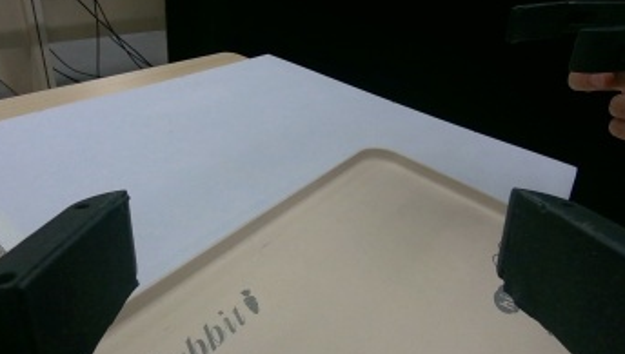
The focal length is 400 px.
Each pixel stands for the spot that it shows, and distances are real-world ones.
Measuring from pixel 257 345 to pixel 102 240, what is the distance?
184 millimetres

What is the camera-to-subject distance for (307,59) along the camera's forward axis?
43.32 inches

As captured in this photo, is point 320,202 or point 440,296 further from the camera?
point 320,202

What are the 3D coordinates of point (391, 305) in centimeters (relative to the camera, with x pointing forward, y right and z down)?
(27.9, 5.4, 9.0)

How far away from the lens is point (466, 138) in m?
0.548

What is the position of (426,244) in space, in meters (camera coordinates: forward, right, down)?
(0.340, 0.095, 0.057)

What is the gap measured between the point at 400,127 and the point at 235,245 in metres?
0.328

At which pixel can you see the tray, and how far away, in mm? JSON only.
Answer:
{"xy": [373, 276], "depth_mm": 298}

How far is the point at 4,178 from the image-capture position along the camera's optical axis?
0.317m

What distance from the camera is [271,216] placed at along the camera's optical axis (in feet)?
1.066

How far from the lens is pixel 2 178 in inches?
12.45

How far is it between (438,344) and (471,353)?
21 mm

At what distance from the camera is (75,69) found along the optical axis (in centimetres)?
160.4

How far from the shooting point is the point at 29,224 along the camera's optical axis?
28.1 centimetres

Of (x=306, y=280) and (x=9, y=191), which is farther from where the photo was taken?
(x=9, y=191)

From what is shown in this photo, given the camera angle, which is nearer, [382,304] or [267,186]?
[382,304]

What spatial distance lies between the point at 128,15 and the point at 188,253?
5.638 feet

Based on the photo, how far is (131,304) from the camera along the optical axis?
0.232m
